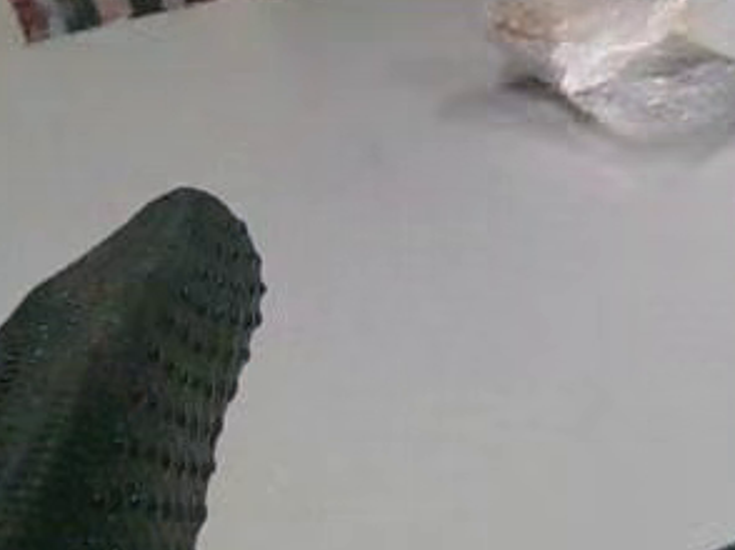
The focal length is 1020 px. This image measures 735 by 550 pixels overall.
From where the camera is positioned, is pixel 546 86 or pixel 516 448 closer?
pixel 516 448

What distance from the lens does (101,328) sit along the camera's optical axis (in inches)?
2.98

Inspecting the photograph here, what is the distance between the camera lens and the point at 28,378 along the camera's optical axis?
0.07 m

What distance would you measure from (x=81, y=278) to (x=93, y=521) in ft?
0.07

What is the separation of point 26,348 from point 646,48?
1.353 feet

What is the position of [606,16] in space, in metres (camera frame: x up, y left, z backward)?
(0.121, -0.111, -0.458)

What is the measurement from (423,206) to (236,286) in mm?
329

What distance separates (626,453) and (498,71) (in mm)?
309

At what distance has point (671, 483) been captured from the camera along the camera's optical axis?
0.26 metres

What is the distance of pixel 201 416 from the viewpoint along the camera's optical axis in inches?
3.56

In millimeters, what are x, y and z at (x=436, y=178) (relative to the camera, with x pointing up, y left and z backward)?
(43, -30, -444)

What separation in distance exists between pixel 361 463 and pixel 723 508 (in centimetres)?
10.1

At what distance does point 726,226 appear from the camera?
35.6 centimetres

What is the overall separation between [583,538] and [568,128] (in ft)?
0.80

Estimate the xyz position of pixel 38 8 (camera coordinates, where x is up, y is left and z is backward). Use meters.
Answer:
(0.324, 0.395, -1.255)

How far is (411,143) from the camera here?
0.48 metres

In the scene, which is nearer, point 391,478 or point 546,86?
point 391,478

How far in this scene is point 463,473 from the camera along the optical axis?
0.936 ft

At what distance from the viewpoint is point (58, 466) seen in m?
0.07

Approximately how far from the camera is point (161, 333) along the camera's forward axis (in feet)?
0.27
